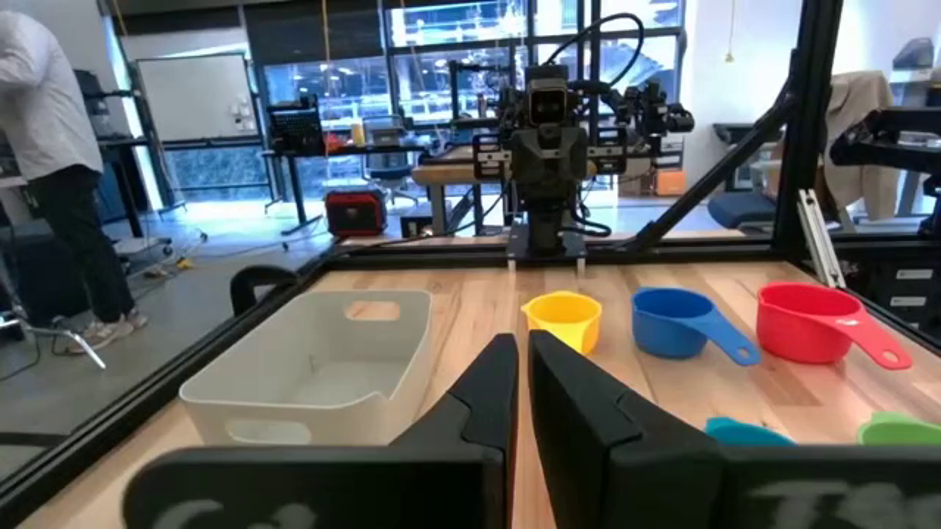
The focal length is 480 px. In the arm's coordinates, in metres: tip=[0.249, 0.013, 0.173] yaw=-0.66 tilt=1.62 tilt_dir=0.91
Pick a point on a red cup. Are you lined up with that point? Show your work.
Red cup: at (815, 318)
Going straight down, the gripper lands: below the picture
Gap right in the picture ≈ 0.280 m
Gap up in the picture ≈ 0.284 m
Picture right, in the arm's axes = (cos(yaw), sin(yaw)) = (cos(-0.66), sin(-0.66)) = (0.790, -0.613)
Picture up, in the arm's axes = (-sin(yaw), cos(yaw)) = (0.613, 0.790)
Move = gap right × picture right + gap up × picture up = 0.280 × (0.790, -0.613) + 0.284 × (0.613, 0.790) = (0.395, 0.053) m
Goal = tip + move = (0.249, 0.013) + (0.395, 0.053) = (0.644, 0.066) m
Length of the move = √(0.395² + 0.053²) = 0.399 m
Lined up (within 0.02 m)? 0.399 ≥ 0.02, so no
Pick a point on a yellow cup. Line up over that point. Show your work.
Yellow cup: at (563, 313)
Going straight down, the gripper lands: below the picture
Gap right in the picture ≈ 0.077 m
Gap up in the picture ≈ 0.382 m
Picture right, in the arm's axes = (cos(yaw), sin(yaw)) = (cos(-0.66), sin(-0.66)) = (0.790, -0.613)
Picture up, in the arm's axes = (-sin(yaw), cos(yaw)) = (0.613, 0.790)
Move = gap right × picture right + gap up × picture up = 0.077 × (0.790, -0.613) + 0.382 × (0.613, 0.790) = (0.295, 0.255) m
Goal = tip + move = (0.249, 0.013) + (0.295, 0.255) = (0.544, 0.268) m
Length of the move = √(0.295² + 0.255²) = 0.390 m
Lined up before the move (within 0.02 m)? 0.390 ≥ 0.02, so no
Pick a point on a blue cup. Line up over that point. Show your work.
Blue cup: at (681, 321)
Going straight down, the gripper lands: below the picture
Gap right in the picture ≈ 0.173 m
Gap up in the picture ≈ 0.309 m
Picture right, in the arm's axes = (cos(yaw), sin(yaw)) = (cos(-0.66), sin(-0.66)) = (0.790, -0.613)
Picture up, in the arm's axes = (-sin(yaw), cos(yaw)) = (0.613, 0.790)
Move = gap right × picture right + gap up × picture up = 0.173 × (0.790, -0.613) + 0.309 × (0.613, 0.790) = (0.326, 0.138) m
Goal = tip + move = (0.249, 0.013) + (0.326, 0.138) = (0.575, 0.151) m
Length of the move = √(0.326² + 0.138²) = 0.354 m
Lined up before the move (within 0.02 m)? 0.354 ≥ 0.02, so no
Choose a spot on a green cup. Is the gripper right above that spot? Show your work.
Green cup: at (893, 428)
Going straight down, the gripper lands: below the picture
Gap right in the picture ≈ 0.251 m
Gap up in the picture ≈ 0.162 m
Picture right, in the arm's axes = (cos(yaw), sin(yaw)) = (cos(-0.66), sin(-0.66)) = (0.790, -0.613)
Picture up, in the arm's axes = (-sin(yaw), cos(yaw)) = (0.613, 0.790)
Move = gap right × picture right + gap up × picture up = 0.251 × (0.790, -0.613) + 0.162 × (0.613, 0.790) = (0.298, -0.026) m
Goal = tip + move = (0.249, 0.013) + (0.298, -0.026) = (0.547, -0.013) m
Length of the move = √(0.298² + (-0.026)²) = 0.299 m
Lined up (within 0.02 m)? 0.299 ≥ 0.02, so no
